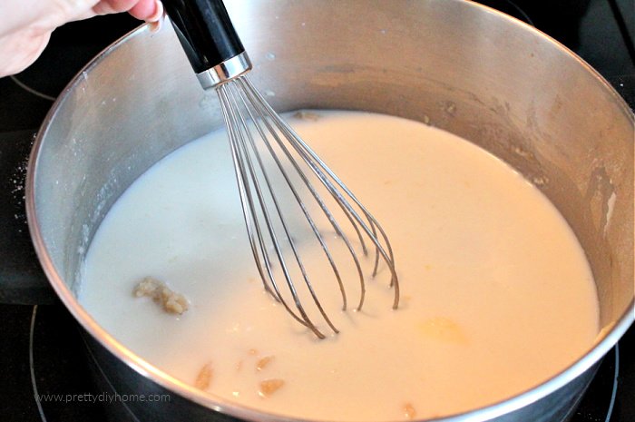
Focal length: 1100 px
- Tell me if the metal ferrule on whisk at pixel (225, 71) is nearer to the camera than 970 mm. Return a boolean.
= True
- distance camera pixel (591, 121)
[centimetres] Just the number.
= 53.0
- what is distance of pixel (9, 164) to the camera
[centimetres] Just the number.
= 48.2
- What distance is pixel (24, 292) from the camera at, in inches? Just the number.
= 17.7
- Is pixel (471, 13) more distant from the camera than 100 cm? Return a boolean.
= False
